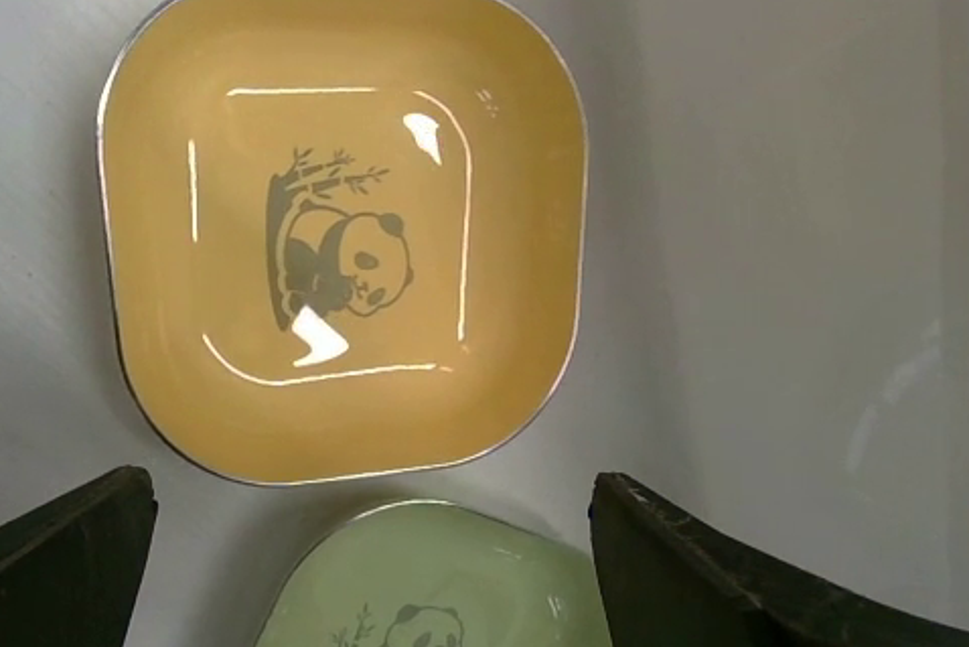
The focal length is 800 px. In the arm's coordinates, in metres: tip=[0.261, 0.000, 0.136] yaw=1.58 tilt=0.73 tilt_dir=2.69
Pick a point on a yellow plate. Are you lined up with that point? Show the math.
Yellow plate: at (345, 157)
Where the gripper would land if it went straight down: (247, 365)
Error right in the picture ≈ 0.034 m
Error up in the picture ≈ 0.066 m
Picture right, in the arm's axes = (cos(yaw), sin(yaw)) = (cos(1.58), sin(1.58)) = (-0.009, 1.000)
Picture up, in the arm's axes = (-sin(yaw), cos(yaw)) = (-1.000, -0.009)
Move = error right × picture right + error up × picture up = 0.034 × (-0.009, 1.000) + 0.066 × (-1.000, -0.009) = (-0.066, 0.033) m
New position = tip + move = (0.261, 0.000) + (-0.066, 0.033) = (0.195, 0.033) m
Distance to move = √((-0.066)² + 0.033²) = 0.074 m
Lined up (within 0.02 m)? 0.074 ≥ 0.02, so no
